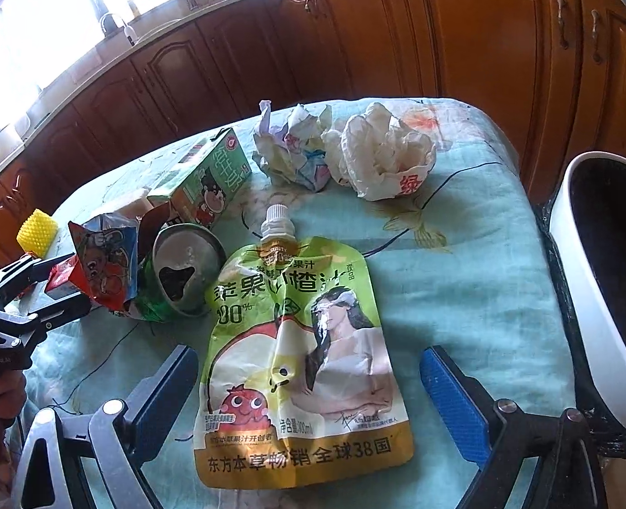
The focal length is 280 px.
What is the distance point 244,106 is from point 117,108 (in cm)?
63.0

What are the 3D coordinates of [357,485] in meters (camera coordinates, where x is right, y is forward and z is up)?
(0.017, 0.075, -0.083)

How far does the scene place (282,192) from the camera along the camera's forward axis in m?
0.188

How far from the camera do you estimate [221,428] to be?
8.3cm

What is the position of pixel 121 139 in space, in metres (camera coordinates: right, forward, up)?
(-0.894, 1.014, 0.554)

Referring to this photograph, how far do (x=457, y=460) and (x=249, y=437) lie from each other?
0.245 feet

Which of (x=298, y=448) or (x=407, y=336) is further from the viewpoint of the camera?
(x=407, y=336)

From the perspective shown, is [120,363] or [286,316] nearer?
[286,316]

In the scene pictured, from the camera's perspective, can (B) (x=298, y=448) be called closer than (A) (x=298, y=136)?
Yes

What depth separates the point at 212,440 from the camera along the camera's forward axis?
80mm

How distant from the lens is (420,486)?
2.68 inches

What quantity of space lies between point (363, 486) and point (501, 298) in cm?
9.4

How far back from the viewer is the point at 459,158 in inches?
6.39

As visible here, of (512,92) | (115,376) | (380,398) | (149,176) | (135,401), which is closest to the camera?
(135,401)

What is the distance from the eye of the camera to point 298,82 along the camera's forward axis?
4.024ft

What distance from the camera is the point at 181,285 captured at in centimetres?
13.3

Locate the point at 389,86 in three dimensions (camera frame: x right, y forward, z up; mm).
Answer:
(243, 747, 531)

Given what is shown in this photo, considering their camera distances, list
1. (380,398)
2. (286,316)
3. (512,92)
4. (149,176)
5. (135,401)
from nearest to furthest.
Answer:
(135,401), (380,398), (286,316), (149,176), (512,92)

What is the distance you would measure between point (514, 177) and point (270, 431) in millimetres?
196

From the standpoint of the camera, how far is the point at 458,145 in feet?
0.566

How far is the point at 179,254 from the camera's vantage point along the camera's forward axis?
0.448ft

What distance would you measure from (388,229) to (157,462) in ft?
0.568

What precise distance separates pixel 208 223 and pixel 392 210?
125 mm
